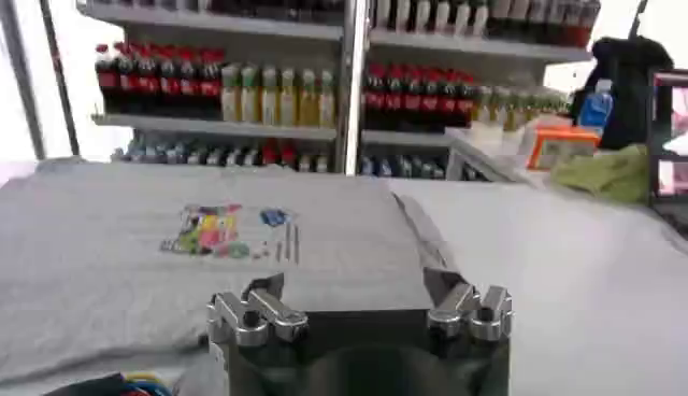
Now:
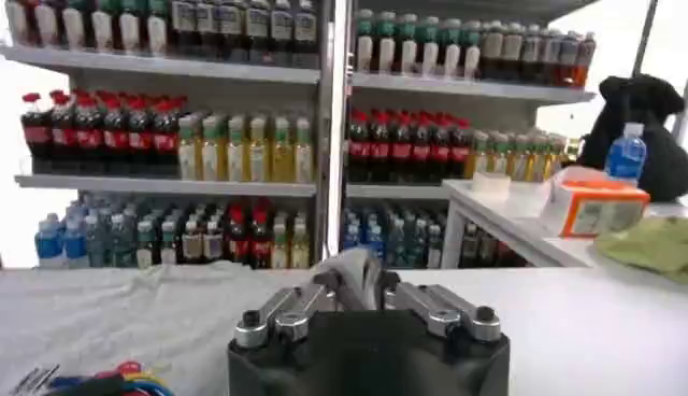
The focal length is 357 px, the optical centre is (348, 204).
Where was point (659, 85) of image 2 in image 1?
[649, 46]
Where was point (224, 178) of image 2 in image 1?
[258, 122]
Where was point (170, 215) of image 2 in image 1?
[213, 153]
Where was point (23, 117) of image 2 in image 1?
[97, 65]
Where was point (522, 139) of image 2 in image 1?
[523, 94]
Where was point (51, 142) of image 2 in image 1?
[119, 87]
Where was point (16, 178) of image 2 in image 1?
[92, 117]
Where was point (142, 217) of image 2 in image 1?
[190, 154]
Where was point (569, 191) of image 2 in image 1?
[536, 133]
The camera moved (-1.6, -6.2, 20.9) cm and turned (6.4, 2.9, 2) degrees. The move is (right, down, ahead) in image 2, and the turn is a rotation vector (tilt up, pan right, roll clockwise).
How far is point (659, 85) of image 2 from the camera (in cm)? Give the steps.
Same point in image 1: (649, 46)
Lens distortion: small
Corrected for the turn = (649, 46) rotated by (-6.4, -2.9, -2) degrees = (603, 88)
Parallax in x = 603 - 659 = -56 px
Pixels from centre = 603 - 348 = 255 px
Depth = (focal length * move right - pixels from centre * move ahead) / parallax = (357 * (-1.6) - 255 * 20.9) / (-56) = (-571.2 - 5329.5) / (-56) = -5900.7 / (-56) = 105.4 cm
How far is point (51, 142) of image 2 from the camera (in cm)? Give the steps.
Same point in image 1: (119, 87)
Lens distortion: small
Corrected for the turn = (119, 87) rotated by (-6.4, -2.9, -2) degrees = (96, 135)
Parallax in x = 96 - 51 = 45 px
Pixels from centre = 96 - 348 = -252 px
Depth = (focal length * move right - pixels from centre * move ahead) / parallax = (357 * (-1.6) - (-252) * 20.9) / 45 = (-571.2 - (-5266.8)) / 45 = 4695.6 / 45 = 104.3 cm
